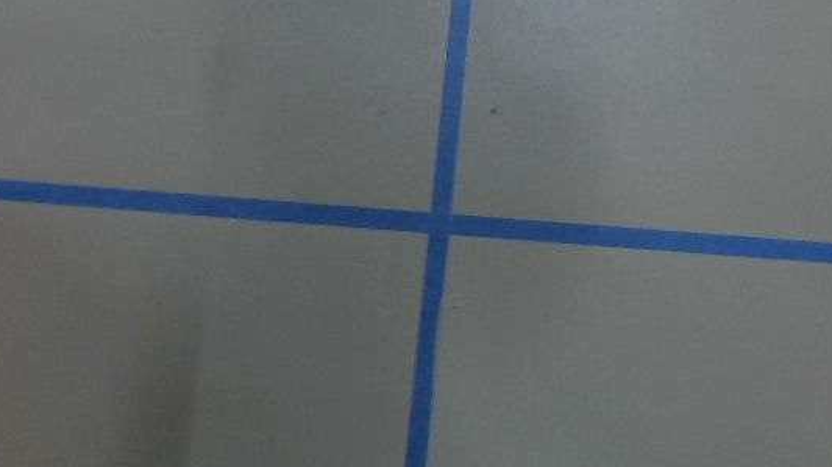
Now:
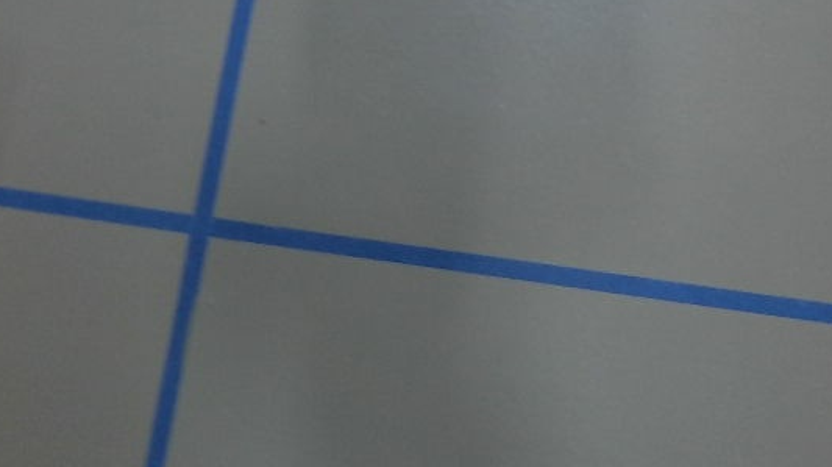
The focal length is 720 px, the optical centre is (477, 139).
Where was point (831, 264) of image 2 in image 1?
out of view
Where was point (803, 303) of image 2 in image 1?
out of view
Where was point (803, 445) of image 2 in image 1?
out of view
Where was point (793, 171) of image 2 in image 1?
out of view
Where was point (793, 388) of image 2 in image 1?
out of view
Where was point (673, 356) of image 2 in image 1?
out of view
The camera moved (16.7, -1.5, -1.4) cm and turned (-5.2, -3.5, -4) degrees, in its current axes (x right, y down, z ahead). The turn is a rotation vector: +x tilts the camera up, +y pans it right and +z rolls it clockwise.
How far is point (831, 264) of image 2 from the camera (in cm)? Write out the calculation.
Match in image 1: out of view, so can't triangulate
Estimated depth ~ 35.6 cm
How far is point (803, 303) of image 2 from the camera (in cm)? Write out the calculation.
Match in image 1: out of view, so can't triangulate
Estimated depth ~ 35.5 cm
